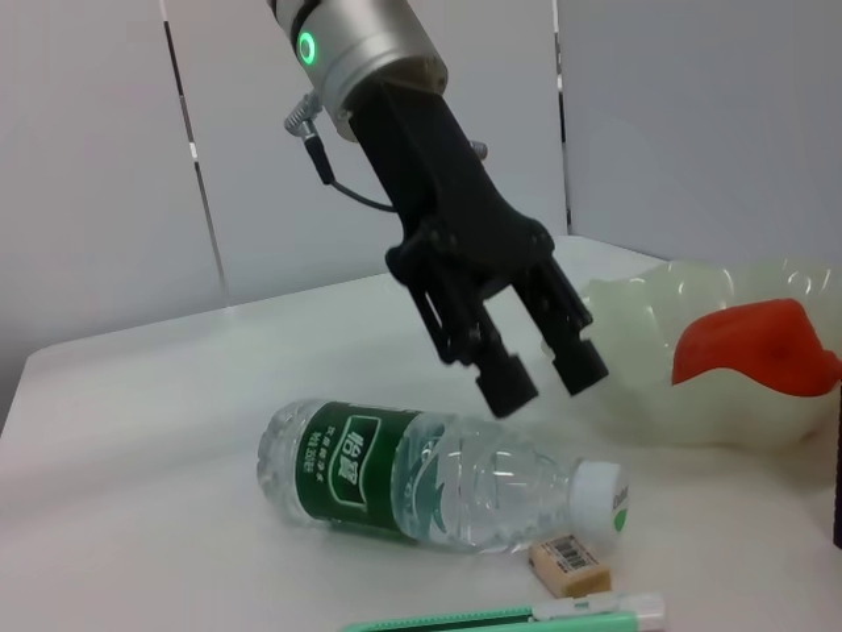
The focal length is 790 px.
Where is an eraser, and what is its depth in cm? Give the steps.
Location: (570, 562)
Opposite edges: (534, 575), (597, 561)
Apparent size = √((597 - 534)² + (575 - 561)²) = 65 px
Physical size ≈ 2.9 cm
Depth = focal length × physical size / apparent size = 790 × 2.9 / 65 = 35.2 cm
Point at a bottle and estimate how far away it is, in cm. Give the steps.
Location: (421, 474)
Opposite edges: (258, 460), (625, 501)
Apparent size = √((625 - 258)² + (501 - 460)²) = 369 px
Physical size ≈ 17.7 cm
Depth = focal length × physical size / apparent size = 790 × 17.7 / 369 = 37.9 cm
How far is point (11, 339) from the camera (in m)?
0.791
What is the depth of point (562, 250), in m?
0.885
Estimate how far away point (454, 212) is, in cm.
34.3
